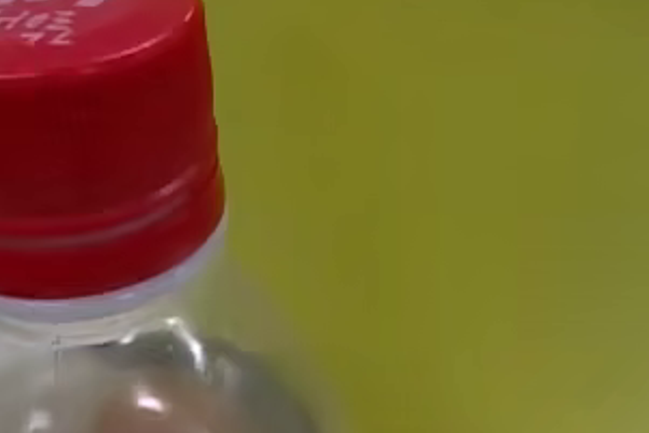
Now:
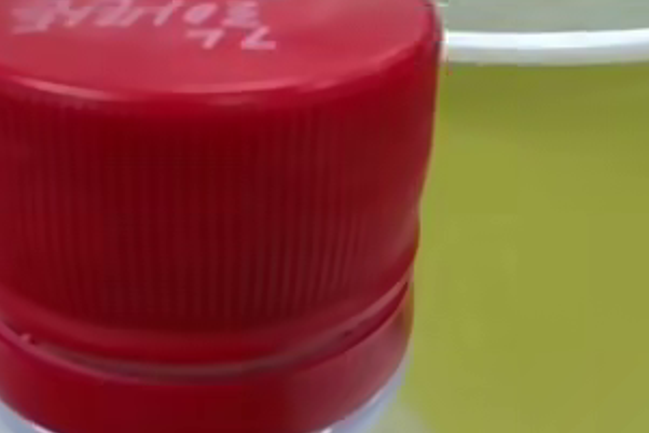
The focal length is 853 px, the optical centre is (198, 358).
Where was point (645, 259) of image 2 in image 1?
[586, 122]
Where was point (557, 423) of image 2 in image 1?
[431, 364]
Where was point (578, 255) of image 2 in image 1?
[499, 110]
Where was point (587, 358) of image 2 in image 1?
[484, 272]
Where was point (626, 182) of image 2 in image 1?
out of view
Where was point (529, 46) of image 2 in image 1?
out of view
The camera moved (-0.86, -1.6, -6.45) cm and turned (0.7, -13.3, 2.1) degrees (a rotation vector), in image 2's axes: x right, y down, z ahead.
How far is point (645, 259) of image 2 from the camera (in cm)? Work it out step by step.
Same point in image 1: (586, 122)
Lens distortion: small
Corrected for the turn = (586, 122) rotated by (-0.7, 13.3, -2.1) degrees = (846, 79)
Shift in x = 846 - 645 = 201 px
Pixels from centre = 846 - 198 = 648 px
Depth = (focal length * move right - pixels from centre * move ahead) / shift = (853 * (-0.86) - 648 * (-6.45)) / 201 = (-733.58 - (-4179.6)) / 201 = 3446.02 / 201 = 17.1 cm
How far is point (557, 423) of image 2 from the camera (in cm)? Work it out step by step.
Same point in image 1: (431, 364)
Lens distortion: small
Corrected for the turn = (431, 364) rotated by (-0.7, 13.3, -2.1) degrees = (663, 362)
Shift in x = 663 - 557 = 106 px
Pixels from centre = 663 - 198 = 465 px
Depth = (focal length * move right - pixels from centre * move ahead) / shift = (853 * (-0.86) - 465 * (-6.45)) / 106 = (-733.58 - (-2999.25)) / 106 = 2265.67 / 106 = 21.4 cm
